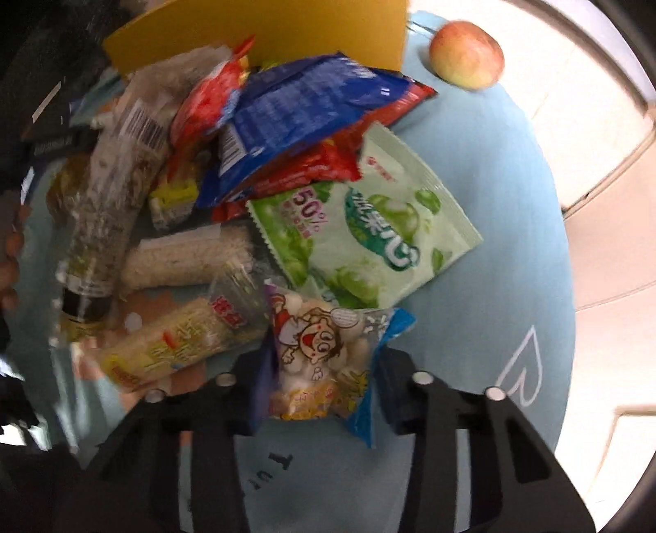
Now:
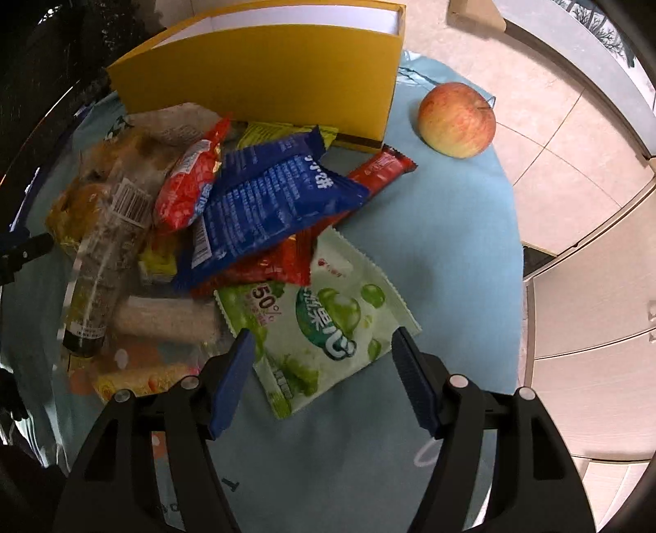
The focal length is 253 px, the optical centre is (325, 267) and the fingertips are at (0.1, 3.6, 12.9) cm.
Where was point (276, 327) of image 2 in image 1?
[323, 238]
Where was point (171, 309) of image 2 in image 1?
[192, 240]
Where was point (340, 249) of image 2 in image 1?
[389, 148]
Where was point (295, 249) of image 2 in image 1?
[336, 153]
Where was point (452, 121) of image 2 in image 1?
[464, 50]
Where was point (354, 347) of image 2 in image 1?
[417, 254]
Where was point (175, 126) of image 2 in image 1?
[185, 68]
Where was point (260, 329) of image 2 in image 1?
[303, 242]
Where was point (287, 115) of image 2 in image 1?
[302, 51]
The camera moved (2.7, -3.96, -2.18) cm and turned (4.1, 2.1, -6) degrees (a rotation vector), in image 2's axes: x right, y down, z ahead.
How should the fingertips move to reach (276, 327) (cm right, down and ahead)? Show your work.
In image 1: (323, 238)
Lens distortion: small
With the camera's turn undone = (323, 238) rotated by (-4.1, -2.1, 6) degrees = (316, 256)
Parallax in y = 256 - 327 = -71 px
Pixels from centre = 256 - 267 = -11 px
Depth = (focal length * move down - pixels from centre * move ahead) / parallax = (253 * (-3.96) - (-11) * (-2.18)) / (-71) = (-1001.88 - 23.98) / (-71) = -1025.86 / (-71) = 14.4 cm
Right of the camera = (x - centre x) * depth / focal length = (276 - 325) * 14.4 / 253 = -2.8 cm
Down from the camera = (y - centre y) * depth / focal length = (327 - 267) * 14.4 / 253 = 3.4 cm
From the fingertips = (right, down, depth) - fingertips = (-2.8, 3.4, 14.4) - (0.1, 3.6, 12.9) = (-2.9, -0.2, 1.5) cm
Between the fingers? maybe
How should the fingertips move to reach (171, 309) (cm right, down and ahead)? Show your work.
In image 1: (192, 240)
Lens distortion: too large to triangulate
Estimated depth ≈ 13.9 cm
Right of the camera ≈ -9.9 cm
Down from the camera ≈ 2.7 cm
From the fingertips = (right, down, depth) - fingertips = (-9.9, 2.7, 13.9) - (0.1, 3.6, 12.9) = (-10.0, -0.9, 1.0) cm
Between the fingers? no
